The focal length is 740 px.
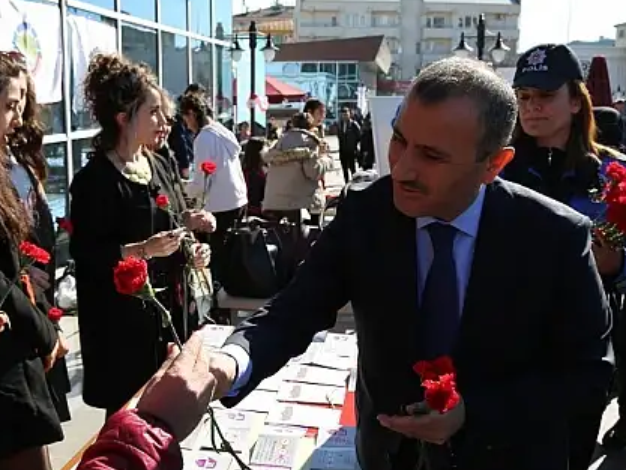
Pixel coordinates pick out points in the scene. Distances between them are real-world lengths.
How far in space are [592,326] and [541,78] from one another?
1.30m

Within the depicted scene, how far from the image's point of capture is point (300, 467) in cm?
223

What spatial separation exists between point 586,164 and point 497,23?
8324 cm

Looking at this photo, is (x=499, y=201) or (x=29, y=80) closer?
(x=499, y=201)

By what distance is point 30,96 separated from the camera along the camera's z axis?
10.3 ft

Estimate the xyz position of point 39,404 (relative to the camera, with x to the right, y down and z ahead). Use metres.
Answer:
(-0.95, 0.59, 2.55)

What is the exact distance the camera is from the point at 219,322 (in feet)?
16.6

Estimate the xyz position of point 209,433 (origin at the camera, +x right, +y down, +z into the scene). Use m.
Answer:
(-0.34, 0.64, 2.42)

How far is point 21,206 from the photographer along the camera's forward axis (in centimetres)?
264

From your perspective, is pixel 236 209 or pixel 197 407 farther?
pixel 236 209

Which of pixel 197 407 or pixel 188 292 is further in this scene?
pixel 188 292

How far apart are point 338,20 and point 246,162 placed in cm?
7072

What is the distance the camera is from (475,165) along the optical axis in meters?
1.74

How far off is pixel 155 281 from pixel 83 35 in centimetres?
597

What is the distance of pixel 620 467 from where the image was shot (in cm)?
416

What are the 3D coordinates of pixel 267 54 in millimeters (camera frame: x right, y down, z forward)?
(-1248, -4971, 20369)

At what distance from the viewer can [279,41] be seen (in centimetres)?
7389

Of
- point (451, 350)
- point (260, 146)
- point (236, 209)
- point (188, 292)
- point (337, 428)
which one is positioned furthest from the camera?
point (260, 146)

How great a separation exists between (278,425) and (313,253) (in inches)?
31.0

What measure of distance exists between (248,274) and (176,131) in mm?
4698

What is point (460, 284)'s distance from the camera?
179cm

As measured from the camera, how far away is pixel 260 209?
29.1 ft

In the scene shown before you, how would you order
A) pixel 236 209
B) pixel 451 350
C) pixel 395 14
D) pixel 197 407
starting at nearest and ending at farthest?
pixel 197 407
pixel 451 350
pixel 236 209
pixel 395 14
